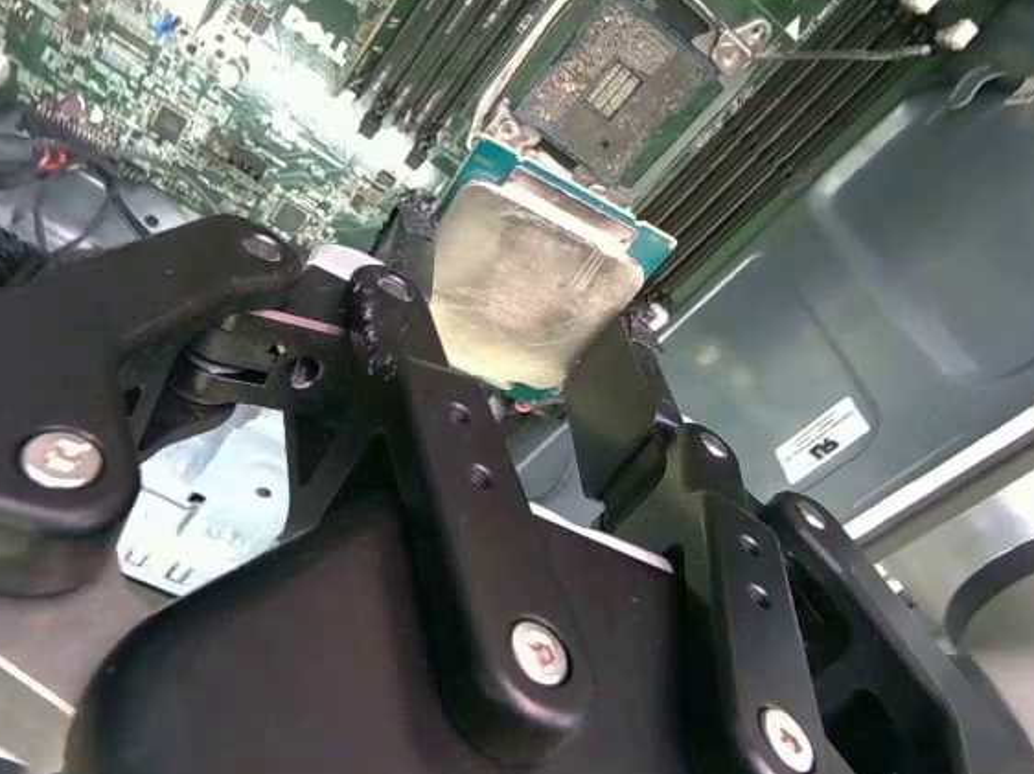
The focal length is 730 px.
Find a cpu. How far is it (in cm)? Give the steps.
Position in the image: (536, 282)
Edge pixels: (437, 231), (605, 322)
Span in the image = √((605 − 437)² + (322 − 231)²) = 191 px
Physical span ≈ 4.0 cm
Depth = focal length × physical span / span in the image = 730 × 4.0 / 191 = 15.3 cm
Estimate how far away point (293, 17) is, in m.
0.26
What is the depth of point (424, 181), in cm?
29.8
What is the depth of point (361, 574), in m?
0.07
